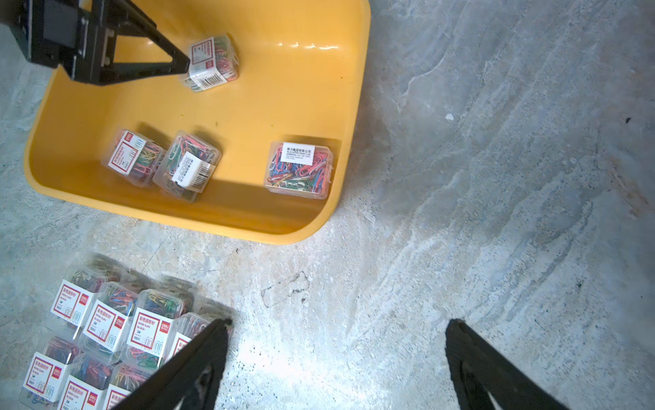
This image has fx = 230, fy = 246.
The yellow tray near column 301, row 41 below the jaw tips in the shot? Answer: No.
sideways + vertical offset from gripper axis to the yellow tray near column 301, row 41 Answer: The gripper should go 43mm left and 128mm up.
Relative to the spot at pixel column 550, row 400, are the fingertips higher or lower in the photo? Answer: The fingertips are higher in the photo.
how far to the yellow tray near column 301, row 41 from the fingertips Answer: It measures 315mm.
